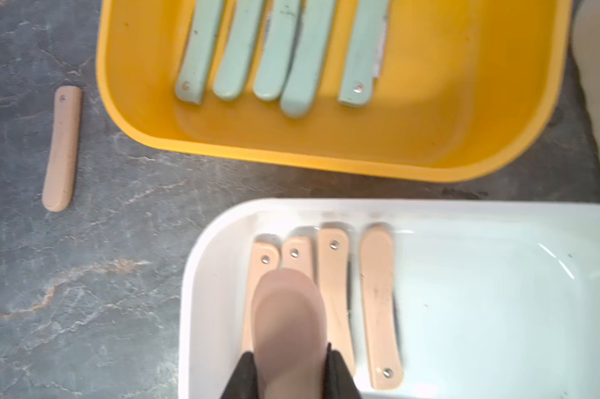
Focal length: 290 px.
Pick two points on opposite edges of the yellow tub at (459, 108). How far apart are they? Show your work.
Physical size ≈ 24.7 cm
Edges: (97, 65), (563, 65)
Size in the image = 563 - 97 = 466 px
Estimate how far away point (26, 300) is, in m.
0.26
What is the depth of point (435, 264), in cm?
19.8
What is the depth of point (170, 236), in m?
0.23
